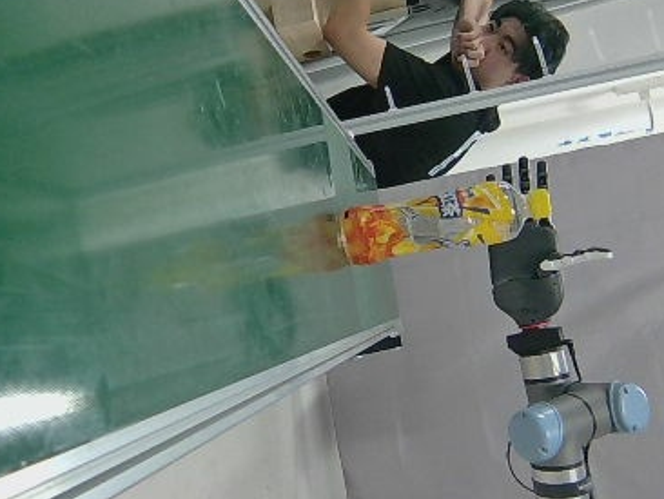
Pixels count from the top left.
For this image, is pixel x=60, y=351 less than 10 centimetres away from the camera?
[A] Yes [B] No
[B] No
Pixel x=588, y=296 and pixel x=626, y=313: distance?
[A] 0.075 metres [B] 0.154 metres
[A] 0.075 metres
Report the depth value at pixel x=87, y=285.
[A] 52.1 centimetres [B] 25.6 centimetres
[B] 25.6 centimetres
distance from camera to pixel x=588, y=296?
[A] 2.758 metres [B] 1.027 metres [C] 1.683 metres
[C] 1.683 metres
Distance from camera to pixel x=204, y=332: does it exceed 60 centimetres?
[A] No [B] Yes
[A] No
